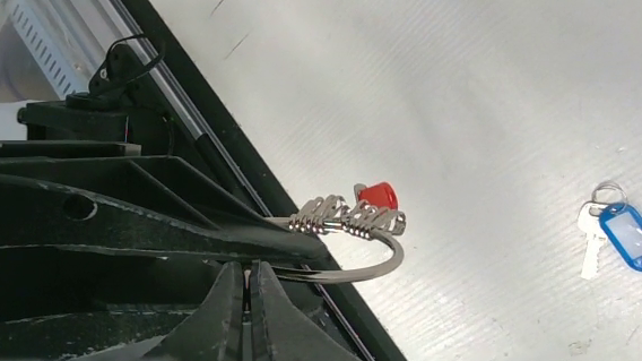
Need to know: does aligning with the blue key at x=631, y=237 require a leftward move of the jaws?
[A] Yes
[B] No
B
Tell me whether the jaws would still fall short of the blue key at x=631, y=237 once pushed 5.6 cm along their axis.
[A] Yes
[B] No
A
